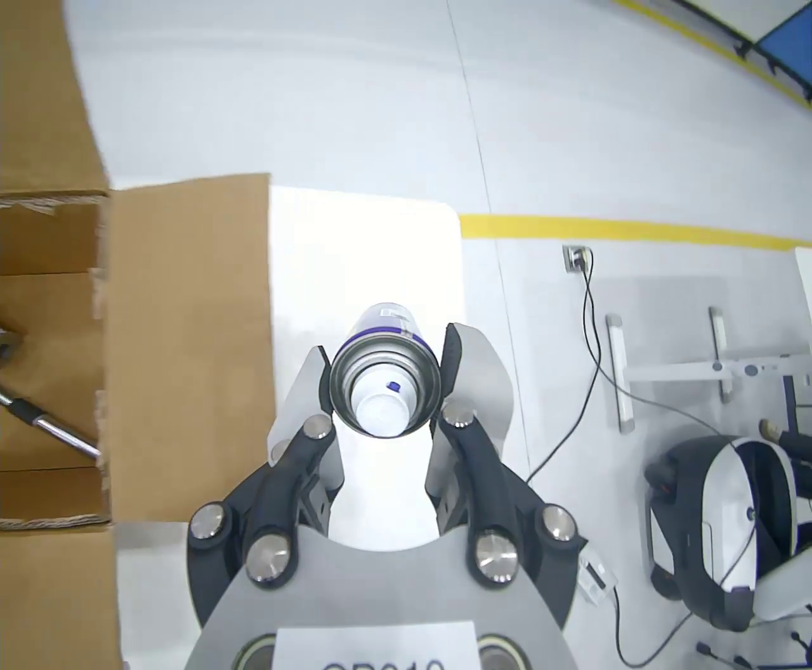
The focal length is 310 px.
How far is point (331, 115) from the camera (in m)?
1.110
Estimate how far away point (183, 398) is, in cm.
19.8
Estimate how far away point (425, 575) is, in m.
0.059
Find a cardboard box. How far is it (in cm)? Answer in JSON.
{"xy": [136, 301], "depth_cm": 20.7}
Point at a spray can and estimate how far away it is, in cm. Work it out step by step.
Location: (384, 377)
Edge pixels: (332, 402), (429, 348)
Apparent span = √((429 − 332)² + (402 − 348)²) = 111 px
Actual span ≈ 3.8 cm
Distance from the camera = focal length × actual span / apparent span = 310 × 3.8 / 111 = 10.6 cm
